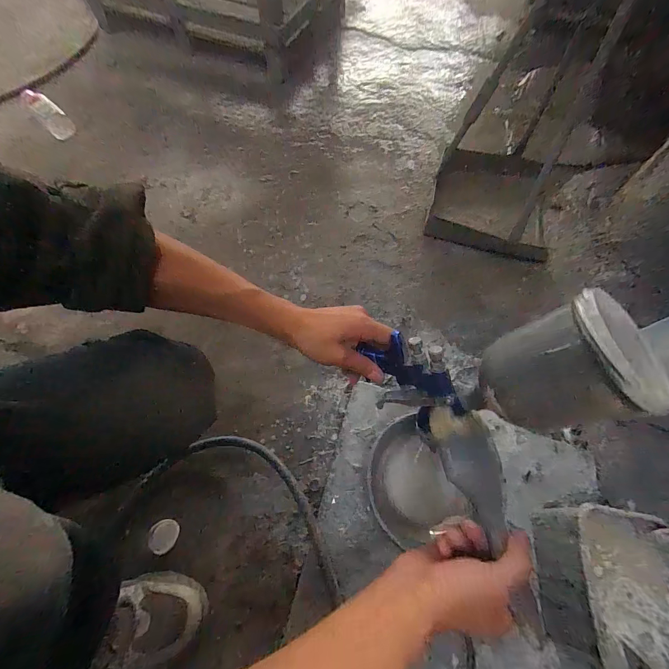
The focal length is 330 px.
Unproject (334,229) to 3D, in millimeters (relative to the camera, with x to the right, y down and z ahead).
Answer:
(-1, -253, 790)

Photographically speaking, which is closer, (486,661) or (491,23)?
(486,661)

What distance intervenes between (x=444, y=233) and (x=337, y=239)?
0.836ft

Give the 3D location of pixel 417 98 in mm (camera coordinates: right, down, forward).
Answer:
(255, -725, 1006)

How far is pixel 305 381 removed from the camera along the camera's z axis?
62.3 cm

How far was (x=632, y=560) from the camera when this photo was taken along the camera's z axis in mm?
364

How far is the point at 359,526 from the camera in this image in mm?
453

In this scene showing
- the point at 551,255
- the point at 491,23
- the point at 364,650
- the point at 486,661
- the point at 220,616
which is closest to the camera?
the point at 364,650

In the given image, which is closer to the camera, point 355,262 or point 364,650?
point 364,650

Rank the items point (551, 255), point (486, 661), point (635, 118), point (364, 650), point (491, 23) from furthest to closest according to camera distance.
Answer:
point (491, 23)
point (635, 118)
point (551, 255)
point (486, 661)
point (364, 650)

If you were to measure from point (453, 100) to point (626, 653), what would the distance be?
1.273 m

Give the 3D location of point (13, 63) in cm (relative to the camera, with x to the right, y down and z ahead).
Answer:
(-111.2, -94.0, 113.8)

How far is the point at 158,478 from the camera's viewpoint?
0.528 m

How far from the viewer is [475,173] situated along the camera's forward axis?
87.5 cm

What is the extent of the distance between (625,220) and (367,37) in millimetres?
1160

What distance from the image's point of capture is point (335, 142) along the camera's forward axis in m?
0.951

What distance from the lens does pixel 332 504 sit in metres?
0.473

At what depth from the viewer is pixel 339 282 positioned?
72.4cm

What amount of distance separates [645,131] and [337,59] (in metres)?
0.906

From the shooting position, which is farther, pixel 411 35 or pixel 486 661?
pixel 411 35

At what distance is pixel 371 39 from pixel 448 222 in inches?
39.97

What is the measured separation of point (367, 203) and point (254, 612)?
0.824 m

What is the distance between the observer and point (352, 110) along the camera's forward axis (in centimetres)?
101.6
